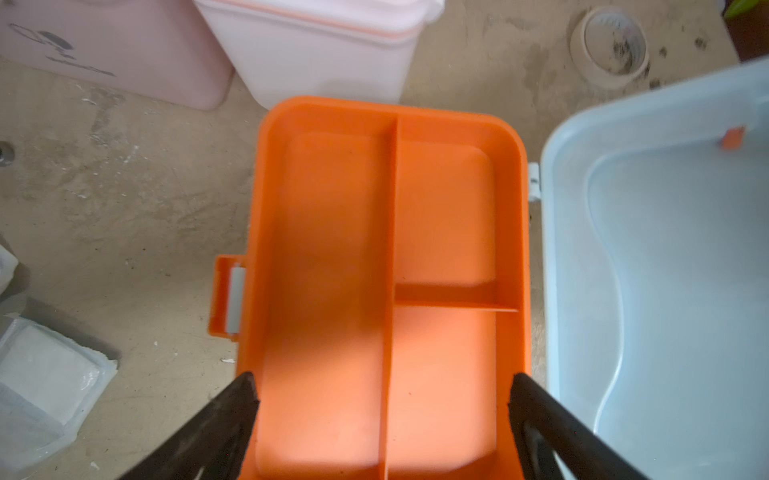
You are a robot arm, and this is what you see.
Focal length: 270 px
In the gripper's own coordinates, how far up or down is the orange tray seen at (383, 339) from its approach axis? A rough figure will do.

Down 4 cm.

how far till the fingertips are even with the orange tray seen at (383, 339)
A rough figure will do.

Approx. 6 cm.

